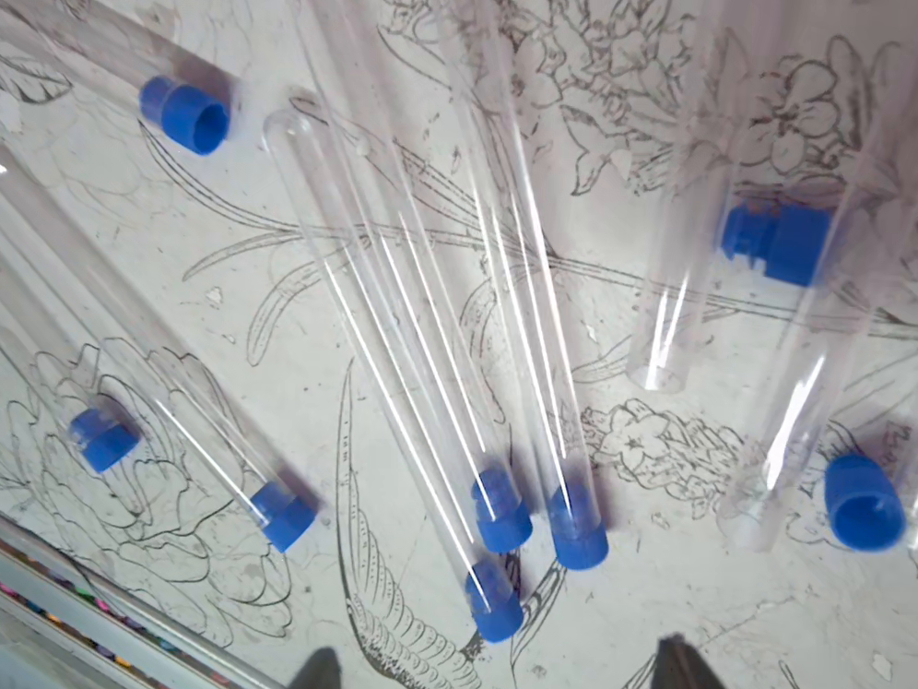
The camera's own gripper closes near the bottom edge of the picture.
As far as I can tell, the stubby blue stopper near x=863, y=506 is 14.2cm from the camera.
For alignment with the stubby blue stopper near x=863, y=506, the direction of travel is right.
